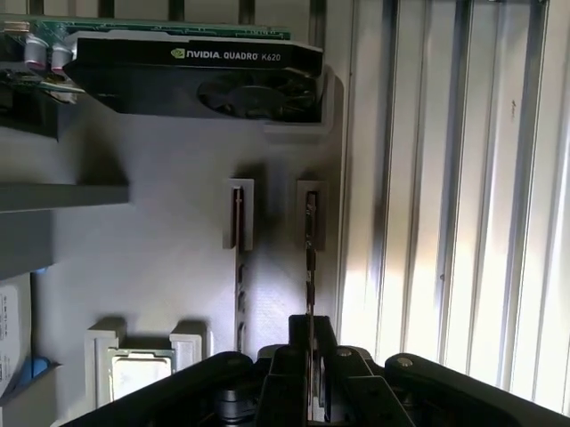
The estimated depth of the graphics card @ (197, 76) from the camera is 5 inches.
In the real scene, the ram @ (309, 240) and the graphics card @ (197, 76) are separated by 4 inches, point to point.
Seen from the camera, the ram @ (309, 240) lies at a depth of 7 inches.
